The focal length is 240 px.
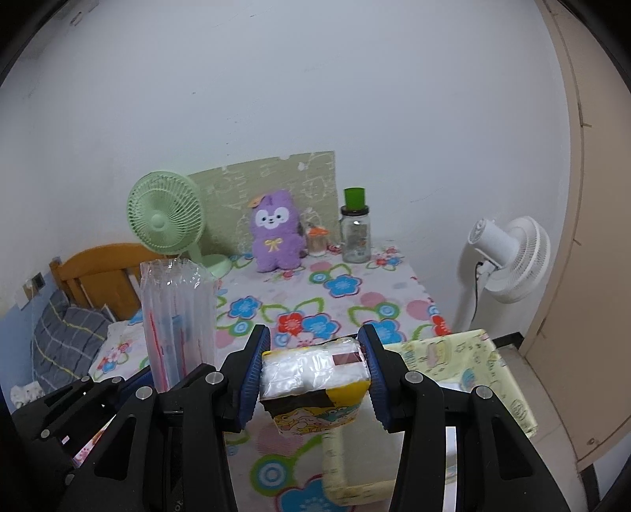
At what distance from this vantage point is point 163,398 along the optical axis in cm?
6.4

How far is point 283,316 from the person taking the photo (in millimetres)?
467

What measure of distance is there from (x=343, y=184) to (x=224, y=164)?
355mm

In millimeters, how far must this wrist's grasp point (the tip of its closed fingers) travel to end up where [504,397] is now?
222

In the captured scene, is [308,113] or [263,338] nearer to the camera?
[263,338]

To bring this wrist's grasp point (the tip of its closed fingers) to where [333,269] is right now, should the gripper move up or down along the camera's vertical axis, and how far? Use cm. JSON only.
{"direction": "up", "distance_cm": 3.7}

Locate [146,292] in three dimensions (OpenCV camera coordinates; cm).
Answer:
(-8.4, 1.1, 10.0)

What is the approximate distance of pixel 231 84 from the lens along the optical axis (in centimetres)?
51.0

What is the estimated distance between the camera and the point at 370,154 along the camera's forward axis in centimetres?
61.9

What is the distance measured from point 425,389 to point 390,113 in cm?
71.0

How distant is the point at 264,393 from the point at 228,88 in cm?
74.4

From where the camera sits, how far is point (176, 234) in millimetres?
501

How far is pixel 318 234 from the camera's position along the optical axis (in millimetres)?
633

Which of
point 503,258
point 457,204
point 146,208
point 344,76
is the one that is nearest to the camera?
point 146,208

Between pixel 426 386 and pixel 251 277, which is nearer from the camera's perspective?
pixel 426 386

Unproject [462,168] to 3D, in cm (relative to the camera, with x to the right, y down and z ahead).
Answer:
(47.2, -32.4, 61.9)

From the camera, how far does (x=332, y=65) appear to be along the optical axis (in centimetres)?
49.0

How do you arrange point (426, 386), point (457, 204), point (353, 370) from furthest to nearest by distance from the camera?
point (457, 204) > point (353, 370) > point (426, 386)

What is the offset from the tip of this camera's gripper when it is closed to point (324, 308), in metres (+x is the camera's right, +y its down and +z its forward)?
(0.020, 0.040, 0.343)

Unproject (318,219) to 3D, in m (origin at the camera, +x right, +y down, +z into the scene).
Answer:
(0.015, -0.150, 0.716)

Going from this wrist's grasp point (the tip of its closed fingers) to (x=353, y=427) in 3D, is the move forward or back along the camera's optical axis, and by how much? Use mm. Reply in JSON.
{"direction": "forward", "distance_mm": 120}

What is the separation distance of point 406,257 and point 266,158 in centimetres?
54.0

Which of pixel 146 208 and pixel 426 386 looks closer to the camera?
pixel 426 386

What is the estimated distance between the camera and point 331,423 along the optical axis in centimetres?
10.7

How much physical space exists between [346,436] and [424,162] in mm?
708

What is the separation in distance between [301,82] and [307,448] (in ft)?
2.561

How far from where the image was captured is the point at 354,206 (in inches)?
22.15
